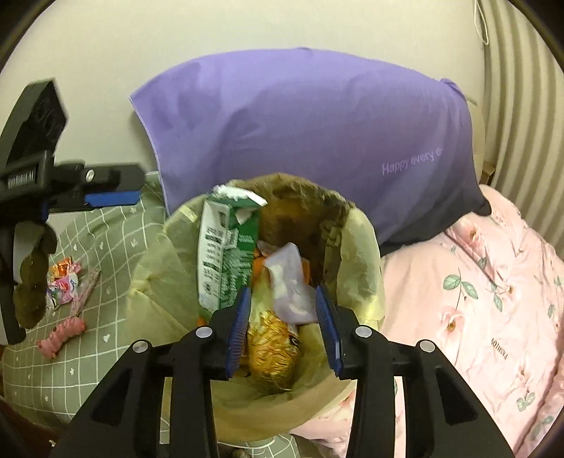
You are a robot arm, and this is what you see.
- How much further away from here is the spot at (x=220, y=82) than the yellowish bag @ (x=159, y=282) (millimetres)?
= 86
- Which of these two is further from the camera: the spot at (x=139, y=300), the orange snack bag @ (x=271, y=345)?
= spot at (x=139, y=300)
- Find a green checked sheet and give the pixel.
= (x=106, y=247)
